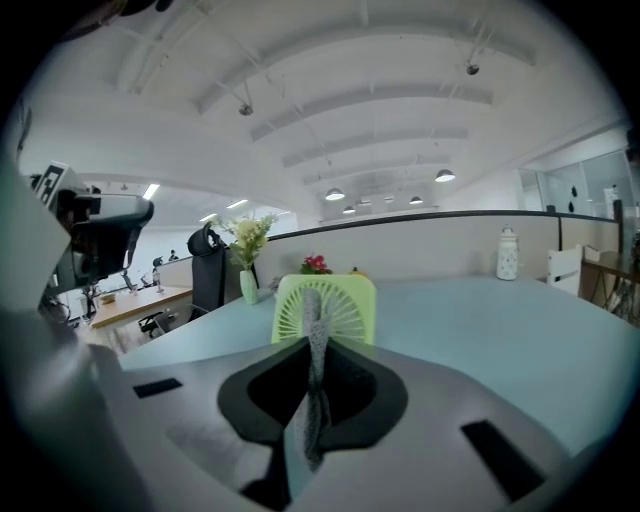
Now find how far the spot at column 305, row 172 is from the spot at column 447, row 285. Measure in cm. ~522.5 centimeters
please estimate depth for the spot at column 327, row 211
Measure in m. ~6.748 meters
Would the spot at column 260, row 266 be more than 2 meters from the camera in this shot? no
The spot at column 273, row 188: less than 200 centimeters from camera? no
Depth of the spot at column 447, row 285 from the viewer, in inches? ~16.1 inches
